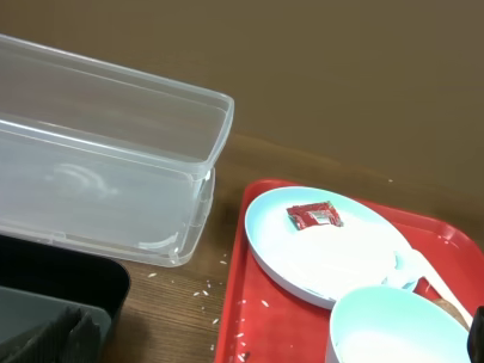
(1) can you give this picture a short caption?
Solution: dishes and containers on a wooden table
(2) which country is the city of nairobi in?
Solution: nairobi is in kenya.
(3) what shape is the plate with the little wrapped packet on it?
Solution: it's round, though it looks oval from this angle.
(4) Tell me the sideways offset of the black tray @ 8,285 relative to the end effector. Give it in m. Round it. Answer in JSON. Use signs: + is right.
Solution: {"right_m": -0.19}
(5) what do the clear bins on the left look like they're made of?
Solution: they look like they're made of see-through plastic.
